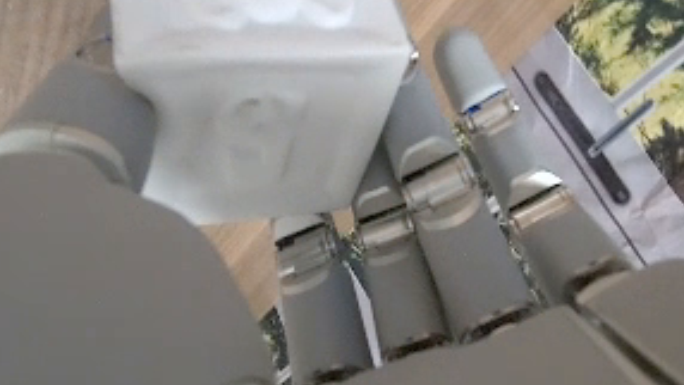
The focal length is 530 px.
Tell me the distance from the viewpoint to point (646, 10).
Around 41.1 centimeters.
For this image, is the camera closer to point (661, 68) or not, when compared with point (60, 25)? Reply YES or NO.
NO
Camera distance of point (510, 5)?
Roughly 38.4 centimeters from the viewpoint.
